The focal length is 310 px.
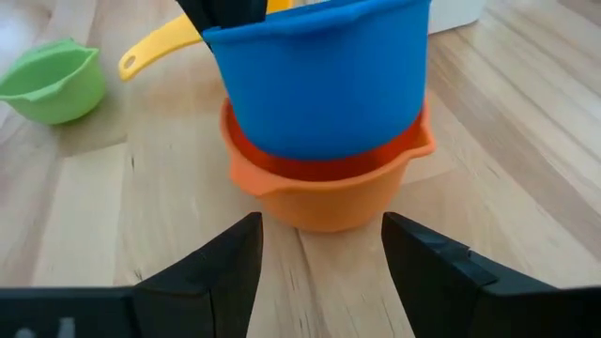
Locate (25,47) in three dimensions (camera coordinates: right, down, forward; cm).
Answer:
(-26.0, -11.9, 28.8)

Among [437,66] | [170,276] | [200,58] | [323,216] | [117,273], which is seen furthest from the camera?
[200,58]

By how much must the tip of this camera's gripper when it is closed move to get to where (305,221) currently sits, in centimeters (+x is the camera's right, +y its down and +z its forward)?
(-0.7, 0.3, 2.3)

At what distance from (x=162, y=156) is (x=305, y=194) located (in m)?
0.121

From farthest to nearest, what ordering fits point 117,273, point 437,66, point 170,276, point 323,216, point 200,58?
point 200,58, point 437,66, point 117,273, point 323,216, point 170,276

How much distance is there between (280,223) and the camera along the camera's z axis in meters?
0.158

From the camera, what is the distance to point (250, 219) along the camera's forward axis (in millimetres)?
98

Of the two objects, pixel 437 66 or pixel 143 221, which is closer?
pixel 143 221

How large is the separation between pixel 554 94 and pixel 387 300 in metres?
0.178

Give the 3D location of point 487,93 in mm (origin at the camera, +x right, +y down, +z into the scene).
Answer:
(126, -52, 200)

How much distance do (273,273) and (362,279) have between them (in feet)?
0.136

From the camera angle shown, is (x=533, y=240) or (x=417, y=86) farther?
(x=533, y=240)

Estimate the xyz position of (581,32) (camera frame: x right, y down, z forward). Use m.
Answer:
(0.216, -0.106, 0.229)

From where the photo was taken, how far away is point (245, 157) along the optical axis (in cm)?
12.1

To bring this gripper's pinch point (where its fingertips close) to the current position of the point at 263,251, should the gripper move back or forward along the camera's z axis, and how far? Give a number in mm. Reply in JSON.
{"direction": "forward", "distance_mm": 41}

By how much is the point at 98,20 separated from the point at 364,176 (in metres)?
0.342

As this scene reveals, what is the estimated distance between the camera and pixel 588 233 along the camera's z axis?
0.142 meters

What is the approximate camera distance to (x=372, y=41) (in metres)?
0.081

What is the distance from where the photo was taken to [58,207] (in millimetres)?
176

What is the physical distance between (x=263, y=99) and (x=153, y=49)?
6.39 inches

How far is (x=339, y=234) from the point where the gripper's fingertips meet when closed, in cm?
4.6

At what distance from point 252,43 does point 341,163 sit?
49mm

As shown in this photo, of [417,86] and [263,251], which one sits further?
[263,251]

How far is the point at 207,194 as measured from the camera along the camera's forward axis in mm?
172

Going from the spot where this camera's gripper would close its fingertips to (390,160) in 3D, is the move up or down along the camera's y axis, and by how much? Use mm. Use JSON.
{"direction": "up", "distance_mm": 23}

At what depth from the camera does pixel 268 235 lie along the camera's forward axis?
15.5 centimetres

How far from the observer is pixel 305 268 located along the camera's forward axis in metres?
0.144
